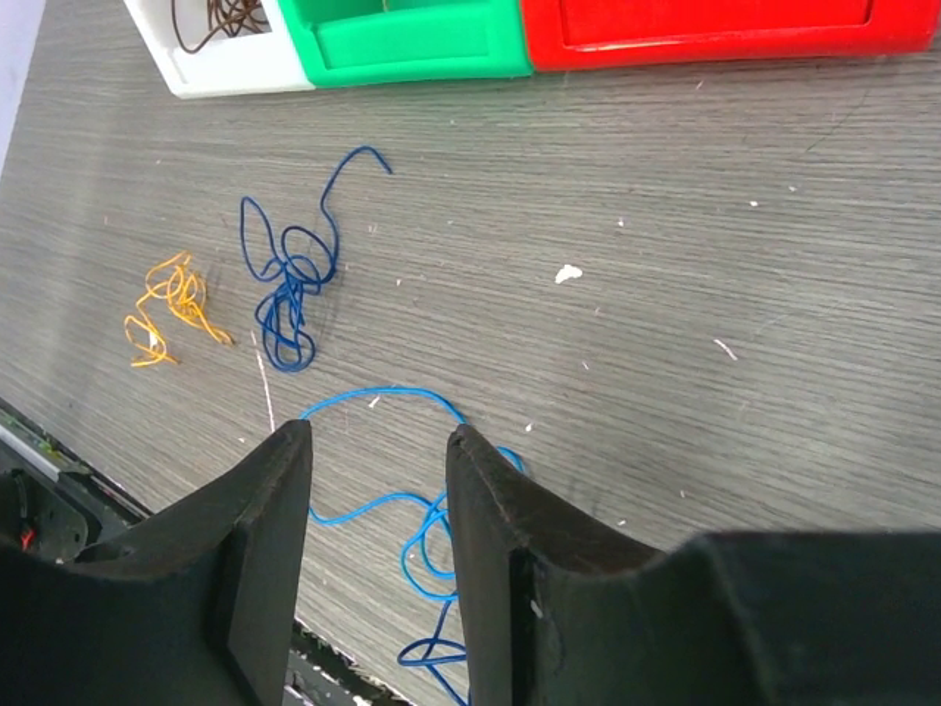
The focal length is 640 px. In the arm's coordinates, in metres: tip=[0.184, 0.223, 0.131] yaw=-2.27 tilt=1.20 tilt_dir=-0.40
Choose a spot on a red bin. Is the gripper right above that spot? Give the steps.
Red bin: at (584, 33)
Where the gripper would land: (569, 462)
Gap right in the image ≈ 0.033 m
Gap up in the image ≈ 0.145 m
Image right, in the arm's axes = (cos(yaw), sin(yaw)) = (cos(-2.27), sin(-2.27)) = (-0.644, -0.765)
Image up, in the arm's axes = (-sin(yaw), cos(yaw)) = (0.765, -0.644)
Move = gap right * image right + gap up * image up = 0.033 * (-0.644, -0.765) + 0.145 * (0.765, -0.644) = (0.090, -0.119) m
Target = tip + move = (0.184, 0.223) + (0.090, -0.119) = (0.274, 0.104) m
Distance to move = sqrt(0.090^2 + (-0.119)^2) = 0.149 m
Lined up (within 0.02 m)? 0.149 >= 0.02, so no
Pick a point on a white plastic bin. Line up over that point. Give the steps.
White plastic bin: at (241, 65)
Where the gripper would land: (569, 462)
Gap right in the image ≈ -0.144 m
Gap up in the image ≈ 0.212 m
Image right, in the arm's axes = (cos(yaw), sin(yaw)) = (cos(-2.27), sin(-2.27)) = (-0.644, -0.765)
Image up, in the arm's axes = (-sin(yaw), cos(yaw)) = (0.765, -0.644)
Move = gap right * image right + gap up * image up = -0.144 * (-0.644, -0.765) + 0.212 * (0.765, -0.644) = (0.255, -0.026) m
Target = tip + move = (0.184, 0.223) + (0.255, -0.026) = (0.439, 0.197) m
Distance to move = sqrt(0.255^2 + (-0.026)^2) = 0.256 m
Lined up already (within 0.02 m)? 0.256 >= 0.02, so no
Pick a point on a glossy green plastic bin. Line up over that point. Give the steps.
Glossy green plastic bin: at (366, 40)
Where the gripper would land: (569, 462)
Gap right in the image ≈ -0.059 m
Gap up in the image ≈ 0.184 m
Image right, in the arm's axes = (cos(yaw), sin(yaw)) = (cos(-2.27), sin(-2.27)) = (-0.644, -0.765)
Image up, in the arm's axes = (-sin(yaw), cos(yaw)) = (0.765, -0.644)
Move = gap right * image right + gap up * image up = -0.059 * (-0.644, -0.765) + 0.184 * (0.765, -0.644) = (0.179, -0.073) m
Target = tip + move = (0.184, 0.223) + (0.179, -0.073) = (0.363, 0.150) m
Distance to move = sqrt(0.179^2 + (-0.073)^2) = 0.193 m
Lined up already (within 0.02 m)? 0.193 >= 0.02, so no
